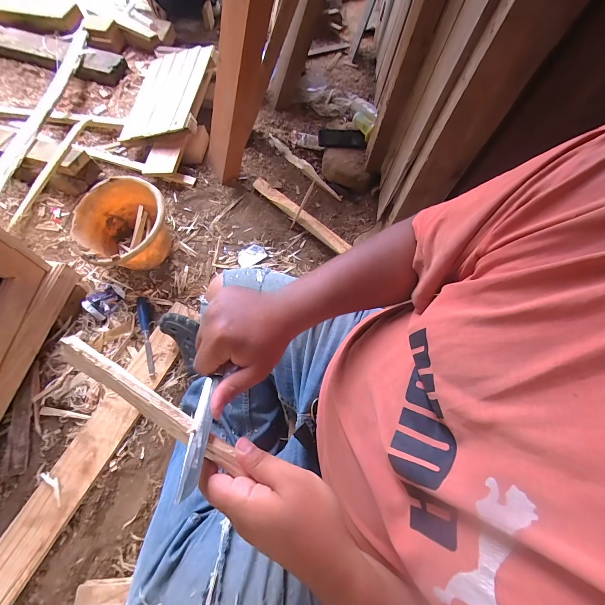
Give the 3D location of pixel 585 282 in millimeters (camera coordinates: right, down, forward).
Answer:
(185, -13, 194)

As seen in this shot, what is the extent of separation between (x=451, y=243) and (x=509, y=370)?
0.147 metres

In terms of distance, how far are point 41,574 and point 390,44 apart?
6.295ft

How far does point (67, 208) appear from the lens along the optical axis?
0.954m

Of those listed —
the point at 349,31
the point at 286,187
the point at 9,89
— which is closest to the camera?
the point at 286,187

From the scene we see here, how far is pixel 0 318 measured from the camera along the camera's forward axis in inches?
25.27

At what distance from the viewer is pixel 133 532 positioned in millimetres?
620

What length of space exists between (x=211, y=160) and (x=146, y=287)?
1.600 ft

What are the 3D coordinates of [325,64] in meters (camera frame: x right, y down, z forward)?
(0.107, -1.104, 1.370)

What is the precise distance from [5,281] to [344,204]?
0.898m

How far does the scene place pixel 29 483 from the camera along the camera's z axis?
2.098 feet

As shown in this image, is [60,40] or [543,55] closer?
[543,55]

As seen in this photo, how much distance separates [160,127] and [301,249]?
595 mm

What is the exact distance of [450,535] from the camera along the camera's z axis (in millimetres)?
225

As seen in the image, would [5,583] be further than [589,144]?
Yes

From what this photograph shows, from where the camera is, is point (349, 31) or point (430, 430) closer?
point (430, 430)

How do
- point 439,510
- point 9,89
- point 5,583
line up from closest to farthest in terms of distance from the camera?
point 439,510 → point 5,583 → point 9,89

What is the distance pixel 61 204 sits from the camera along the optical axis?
957mm

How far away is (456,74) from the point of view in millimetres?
509

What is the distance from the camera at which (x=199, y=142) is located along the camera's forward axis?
101.3 centimetres

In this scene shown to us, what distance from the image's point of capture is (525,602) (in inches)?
6.80

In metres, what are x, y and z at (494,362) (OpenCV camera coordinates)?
(0.152, 0.048, 0.234)

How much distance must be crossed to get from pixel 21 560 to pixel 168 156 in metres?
1.039
